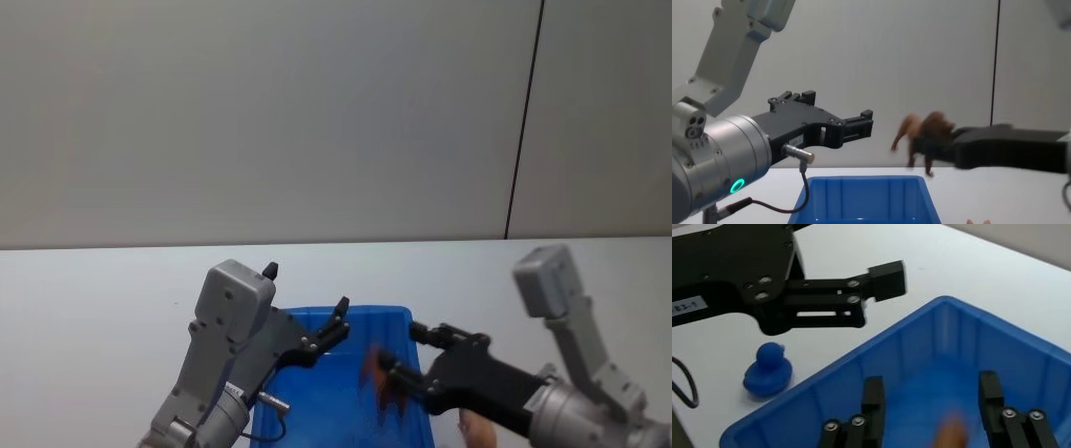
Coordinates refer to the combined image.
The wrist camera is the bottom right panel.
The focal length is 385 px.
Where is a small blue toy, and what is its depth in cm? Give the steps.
Pixel: (768, 369)
Opposite edges: (756, 399), (783, 348)
Span in pixels = sqrt((783 - 756)^2 + (399 - 348)^2) = 58 px
Actual span ≈ 5.5 cm
Depth = focal length * actual span / span in pixels = 385 * 5.5 / 58 = 36.5 cm
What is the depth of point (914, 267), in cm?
58.0
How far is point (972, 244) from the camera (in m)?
0.632
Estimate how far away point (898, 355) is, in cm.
36.5
